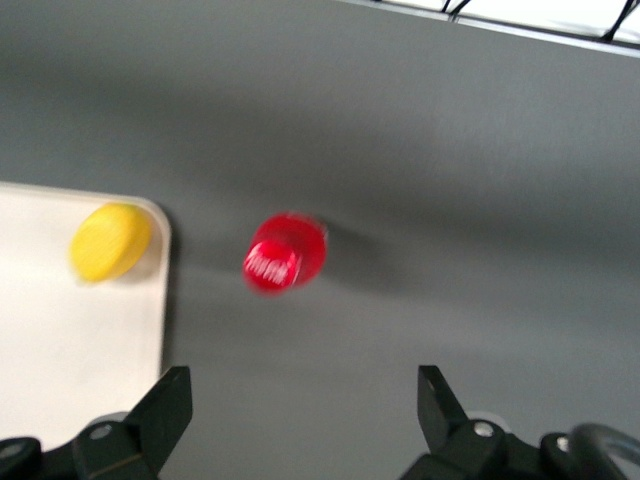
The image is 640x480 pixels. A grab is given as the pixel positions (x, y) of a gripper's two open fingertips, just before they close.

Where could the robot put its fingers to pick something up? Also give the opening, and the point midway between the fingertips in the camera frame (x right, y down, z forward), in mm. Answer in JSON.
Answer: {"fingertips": [[101, 286], [139, 197]], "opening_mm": 89, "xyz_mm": [-186, 1, 350]}

